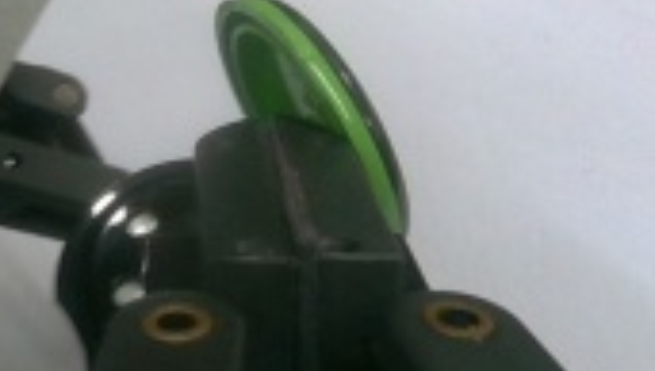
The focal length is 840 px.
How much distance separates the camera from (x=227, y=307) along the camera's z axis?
86mm

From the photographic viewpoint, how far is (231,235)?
0.098 meters

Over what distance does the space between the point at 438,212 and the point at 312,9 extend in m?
0.091

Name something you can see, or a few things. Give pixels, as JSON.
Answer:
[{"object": "green lid", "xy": [319, 101]}]

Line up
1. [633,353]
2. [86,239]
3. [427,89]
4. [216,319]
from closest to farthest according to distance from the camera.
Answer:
[216,319], [86,239], [633,353], [427,89]

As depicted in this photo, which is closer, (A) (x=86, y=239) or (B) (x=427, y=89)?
(A) (x=86, y=239)

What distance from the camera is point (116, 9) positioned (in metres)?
0.295

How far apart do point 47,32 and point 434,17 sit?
0.451 feet

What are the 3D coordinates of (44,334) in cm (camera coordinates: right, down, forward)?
(-7.8, 4.2, 22.4)

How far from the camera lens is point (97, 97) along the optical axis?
0.272m

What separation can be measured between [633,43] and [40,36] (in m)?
0.203

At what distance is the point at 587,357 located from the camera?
0.230 metres

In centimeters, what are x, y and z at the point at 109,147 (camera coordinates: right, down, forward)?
(-7.0, -1.2, 26.0)

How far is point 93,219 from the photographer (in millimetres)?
125

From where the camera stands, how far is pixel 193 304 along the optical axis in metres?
0.085

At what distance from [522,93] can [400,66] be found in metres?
0.039

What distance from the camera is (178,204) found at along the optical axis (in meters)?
0.127

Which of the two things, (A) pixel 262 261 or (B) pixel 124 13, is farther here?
(B) pixel 124 13
